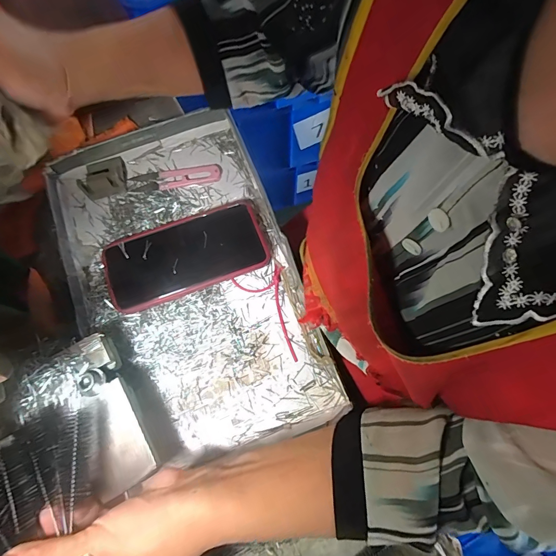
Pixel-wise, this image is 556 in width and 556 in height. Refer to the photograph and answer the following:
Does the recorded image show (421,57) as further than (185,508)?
No

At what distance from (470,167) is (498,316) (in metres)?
0.065

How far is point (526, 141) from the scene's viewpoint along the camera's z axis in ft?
0.453

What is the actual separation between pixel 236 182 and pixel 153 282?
14.6cm

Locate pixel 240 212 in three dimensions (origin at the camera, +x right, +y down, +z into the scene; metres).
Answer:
(-0.039, -0.069, 0.379)

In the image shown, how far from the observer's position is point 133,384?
342 millimetres

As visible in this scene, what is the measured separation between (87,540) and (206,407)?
144 mm

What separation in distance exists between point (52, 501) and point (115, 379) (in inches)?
3.38

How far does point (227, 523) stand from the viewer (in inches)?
8.50

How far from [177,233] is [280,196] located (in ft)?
2.416

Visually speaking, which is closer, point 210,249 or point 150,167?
point 210,249

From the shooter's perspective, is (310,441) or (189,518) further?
(310,441)

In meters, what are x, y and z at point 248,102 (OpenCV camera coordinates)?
(-0.029, -0.173, 0.355)

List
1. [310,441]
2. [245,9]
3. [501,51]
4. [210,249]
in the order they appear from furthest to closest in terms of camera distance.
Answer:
[210,249] → [245,9] → [310,441] → [501,51]

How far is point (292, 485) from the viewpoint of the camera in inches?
9.01

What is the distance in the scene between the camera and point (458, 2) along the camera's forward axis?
141 millimetres

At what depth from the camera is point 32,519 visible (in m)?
0.229

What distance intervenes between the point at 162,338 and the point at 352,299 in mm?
195

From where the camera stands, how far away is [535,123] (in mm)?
135

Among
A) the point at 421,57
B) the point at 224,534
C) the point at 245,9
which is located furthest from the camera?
the point at 245,9

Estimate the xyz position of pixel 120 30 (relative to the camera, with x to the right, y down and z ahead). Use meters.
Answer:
(-0.115, -0.180, 0.263)

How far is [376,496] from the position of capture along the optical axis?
0.735 feet

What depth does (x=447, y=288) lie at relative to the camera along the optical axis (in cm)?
19.2
